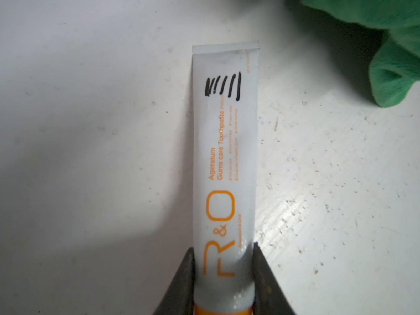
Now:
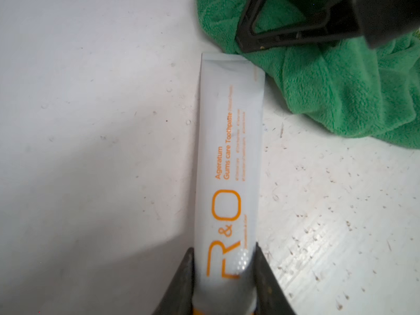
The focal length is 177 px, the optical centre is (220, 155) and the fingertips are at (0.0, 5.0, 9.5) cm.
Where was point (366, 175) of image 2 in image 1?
[344, 165]
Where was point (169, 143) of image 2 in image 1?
[171, 135]
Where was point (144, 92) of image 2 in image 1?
[141, 80]
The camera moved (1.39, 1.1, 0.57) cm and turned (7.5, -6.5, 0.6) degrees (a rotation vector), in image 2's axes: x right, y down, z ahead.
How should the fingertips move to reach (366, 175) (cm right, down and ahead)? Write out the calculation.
In image 1: (344, 165)
Lens distortion: small
Corrected for the turn = (344, 165) rotated by (-7.5, 6.5, -0.6) degrees = (379, 189)
Shift in y = 189 - 175 = 14 px
Pixels from centre = 189 - 155 = 34 px
Depth = (focal length * move down - pixels from centre * move ahead) / shift = (177 * 1.1 - 34 * 0.57) / 14 = (194.7 - 19.38) / 14 = 175.32 / 14 = 12.5 cm
Right of the camera = (x - centre x) * depth / focal length = (366 - 220) * 12.5 / 177 = 10.3 cm
Down from the camera = (y - centre y) * depth / focal length = (175 - 155) * 12.5 / 177 = 1.4 cm
Offset = (right, down, depth) - fingertips = (10.3, 1.4, 12.5) - (0.0, 5.0, 9.5) = (10.3, -3.6, 3.0) cm
Between the fingers? no
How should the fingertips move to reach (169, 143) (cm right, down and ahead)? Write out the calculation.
In image 1: (171, 135)
Lens distortion: small
Corrected for the turn = (171, 135) rotated by (-7.5, 6.5, -0.6) degrees = (192, 159)
Shift in x = 192 - 169 = 23 px
Pixels from centre = 192 - 220 = -28 px
Depth = (focal length * move right - pixels from centre * move ahead) / shift = (177 * 1.39 - (-28) * 0.57) / 23 = (246.03 - (-15.96)) / 23 = 261.99 / 23 = 11.4 cm
Right of the camera = (x - centre x) * depth / focal length = (169 - 220) * 11.4 / 177 = -3.3 cm
Down from the camera = (y - centre y) * depth / focal length = (143 - 155) * 11.4 / 177 = -0.8 cm
Offset = (right, down, depth) - fingertips = (-3.3, -0.8, 11.4) - (0.0, 5.0, 9.5) = (-3.3, -5.8, 1.9) cm
Between the fingers? no
